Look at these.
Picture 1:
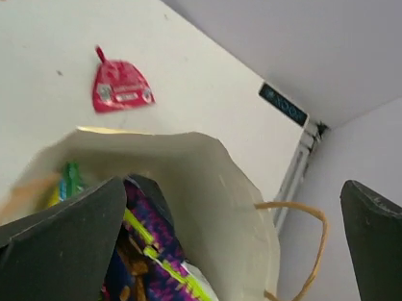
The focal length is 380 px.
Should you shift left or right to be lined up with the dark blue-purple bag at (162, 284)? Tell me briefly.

Going by the photo, left.

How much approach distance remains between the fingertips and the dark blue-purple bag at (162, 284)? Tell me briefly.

Roughly 3.0 cm ahead of the tips.

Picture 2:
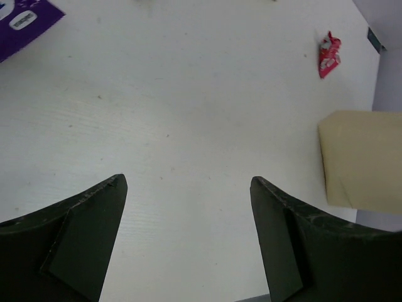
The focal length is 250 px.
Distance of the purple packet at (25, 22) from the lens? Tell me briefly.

The depth is 21.3 cm.

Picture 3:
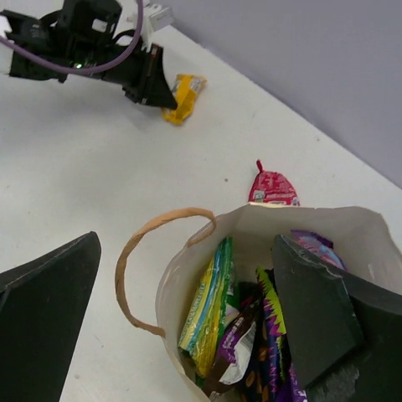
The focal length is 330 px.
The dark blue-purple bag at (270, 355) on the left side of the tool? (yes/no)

no

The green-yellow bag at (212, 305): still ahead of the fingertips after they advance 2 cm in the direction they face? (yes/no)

yes

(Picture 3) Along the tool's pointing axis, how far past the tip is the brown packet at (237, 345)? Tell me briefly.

1.0 cm forward.

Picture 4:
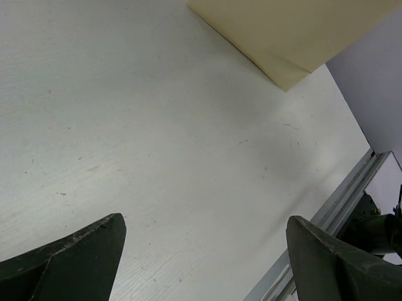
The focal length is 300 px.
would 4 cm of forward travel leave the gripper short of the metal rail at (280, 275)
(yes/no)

yes

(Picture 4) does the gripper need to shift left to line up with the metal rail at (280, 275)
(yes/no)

no

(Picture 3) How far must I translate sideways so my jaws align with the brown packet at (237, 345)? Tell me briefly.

Roughly 4.1 cm to the right for the brown packet at (237, 345).

